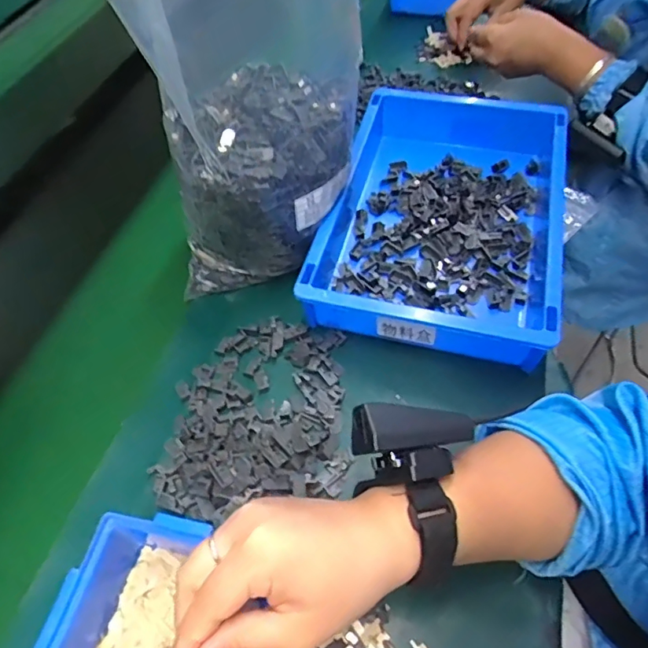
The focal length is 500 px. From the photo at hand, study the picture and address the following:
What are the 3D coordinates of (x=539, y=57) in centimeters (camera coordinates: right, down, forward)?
(27.4, -33.9, 63.6)

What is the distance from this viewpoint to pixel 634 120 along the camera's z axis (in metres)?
0.493

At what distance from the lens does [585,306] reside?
812mm

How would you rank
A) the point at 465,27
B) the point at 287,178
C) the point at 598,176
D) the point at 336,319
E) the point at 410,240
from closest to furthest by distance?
the point at 287,178, the point at 336,319, the point at 410,240, the point at 598,176, the point at 465,27

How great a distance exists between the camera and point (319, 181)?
42.5 centimetres

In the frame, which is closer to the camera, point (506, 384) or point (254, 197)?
point (254, 197)

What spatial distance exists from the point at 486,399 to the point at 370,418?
195 millimetres

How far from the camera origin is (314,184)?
42.2 centimetres

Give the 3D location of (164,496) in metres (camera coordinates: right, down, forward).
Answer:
(-0.123, 0.134, 0.387)

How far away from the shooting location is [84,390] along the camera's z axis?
443 mm

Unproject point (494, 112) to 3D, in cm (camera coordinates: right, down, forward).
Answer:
(18.9, -23.6, 55.5)

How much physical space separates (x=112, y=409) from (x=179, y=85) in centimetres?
26.7

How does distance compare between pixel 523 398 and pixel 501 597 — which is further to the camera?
pixel 523 398

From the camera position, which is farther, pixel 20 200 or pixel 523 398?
pixel 20 200

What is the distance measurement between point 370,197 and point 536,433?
0.321 m

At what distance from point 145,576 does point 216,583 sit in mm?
148

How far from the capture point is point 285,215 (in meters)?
0.424

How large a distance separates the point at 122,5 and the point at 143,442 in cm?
30.9

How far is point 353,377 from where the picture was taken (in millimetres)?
442

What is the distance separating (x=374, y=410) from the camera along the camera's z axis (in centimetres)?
29.4

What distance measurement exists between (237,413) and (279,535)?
0.614ft

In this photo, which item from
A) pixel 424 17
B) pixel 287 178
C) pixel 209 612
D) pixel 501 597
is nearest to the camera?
pixel 209 612

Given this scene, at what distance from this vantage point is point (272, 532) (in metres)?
0.245
